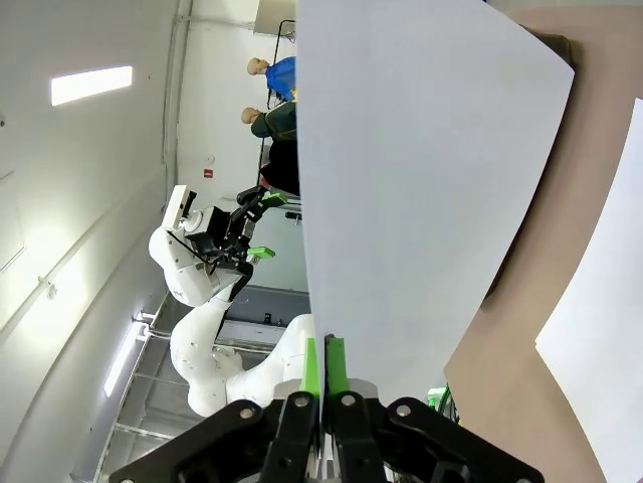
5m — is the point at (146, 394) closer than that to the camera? Yes.
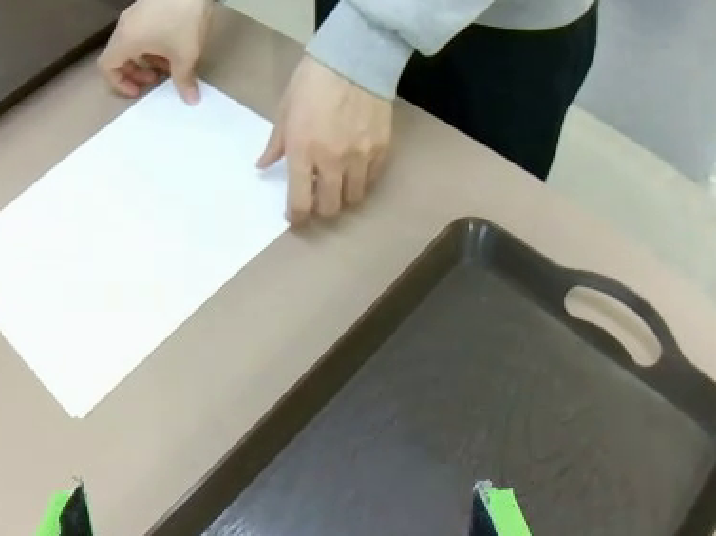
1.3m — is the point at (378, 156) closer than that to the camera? Yes.
